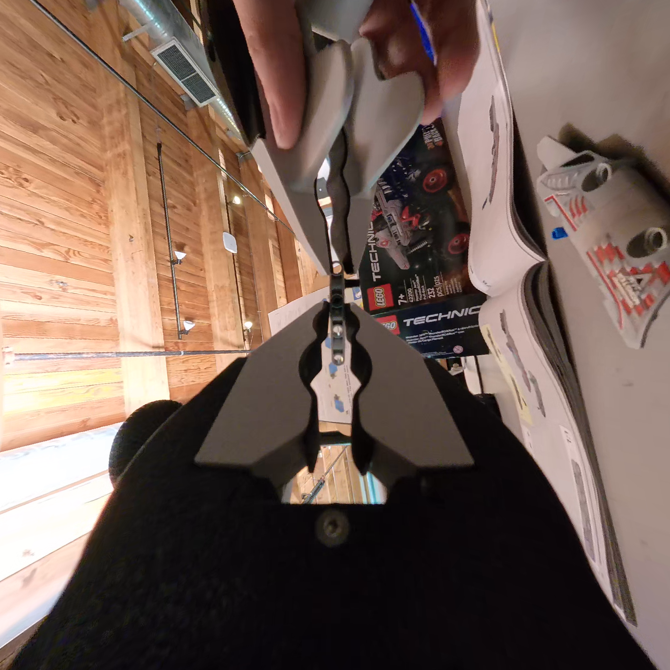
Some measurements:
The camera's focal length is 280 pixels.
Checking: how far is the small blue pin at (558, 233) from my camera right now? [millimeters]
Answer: approx. 119 millimetres
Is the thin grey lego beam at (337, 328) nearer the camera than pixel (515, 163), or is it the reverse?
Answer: the thin grey lego beam at (337, 328)
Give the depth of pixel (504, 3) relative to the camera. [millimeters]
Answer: approx. 160 millimetres
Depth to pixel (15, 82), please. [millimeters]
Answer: approx. 2184 millimetres
